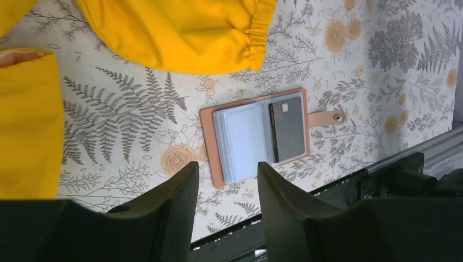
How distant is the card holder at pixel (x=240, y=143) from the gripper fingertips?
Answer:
0.147m.
